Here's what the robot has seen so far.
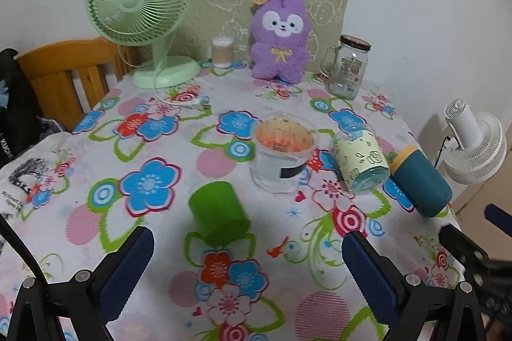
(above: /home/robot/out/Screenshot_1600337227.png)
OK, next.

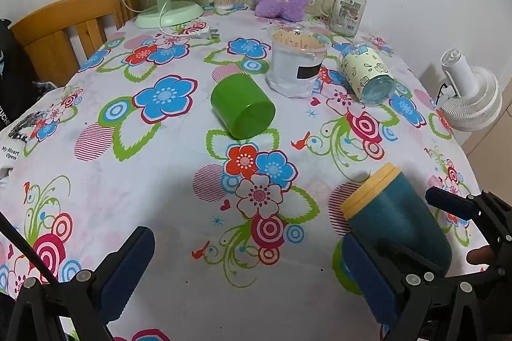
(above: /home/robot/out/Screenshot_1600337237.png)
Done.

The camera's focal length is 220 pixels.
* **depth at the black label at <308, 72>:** 9.5 in
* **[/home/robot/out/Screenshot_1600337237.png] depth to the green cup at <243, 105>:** 7.7 in
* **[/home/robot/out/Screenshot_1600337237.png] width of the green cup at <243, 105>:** 2.7 in
